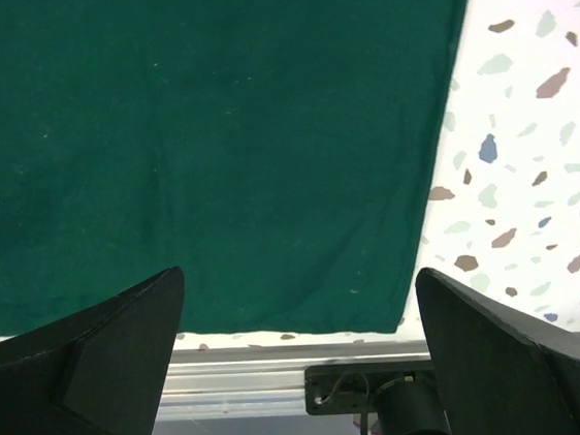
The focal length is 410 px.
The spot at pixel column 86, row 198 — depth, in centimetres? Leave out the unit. 28.8
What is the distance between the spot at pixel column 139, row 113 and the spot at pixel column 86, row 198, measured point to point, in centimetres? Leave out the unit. 7.8
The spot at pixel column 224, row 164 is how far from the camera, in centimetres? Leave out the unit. 27.6
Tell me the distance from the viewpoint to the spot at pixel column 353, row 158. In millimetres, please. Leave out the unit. 275
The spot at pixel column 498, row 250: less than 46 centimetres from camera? Yes.
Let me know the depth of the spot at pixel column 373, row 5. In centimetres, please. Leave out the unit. 22.6
